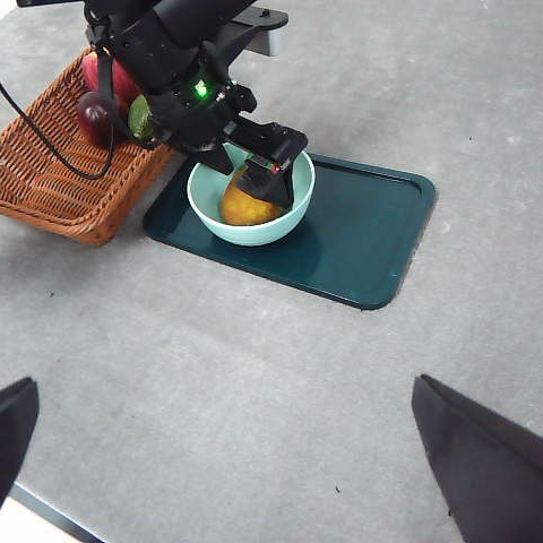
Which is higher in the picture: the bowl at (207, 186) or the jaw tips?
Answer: The bowl at (207, 186) is higher in the picture.
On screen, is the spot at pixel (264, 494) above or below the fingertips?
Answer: In the photo, the spot at pixel (264, 494) is below the fingertips.
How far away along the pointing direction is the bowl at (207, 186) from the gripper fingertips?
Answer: Still 38.3 cm.
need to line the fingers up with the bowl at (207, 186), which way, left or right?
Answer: It's left for the bowl at (207, 186).
